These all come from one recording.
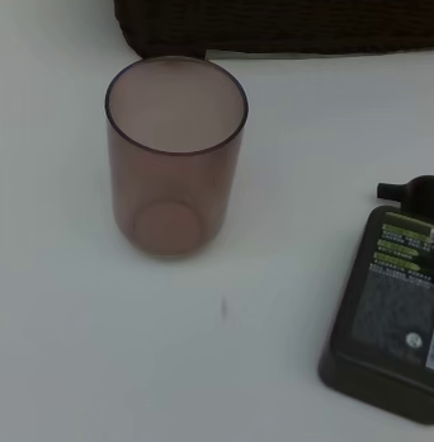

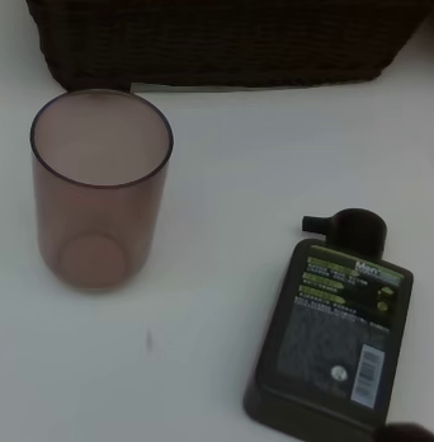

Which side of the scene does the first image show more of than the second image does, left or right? left
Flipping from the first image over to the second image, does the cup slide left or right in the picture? left
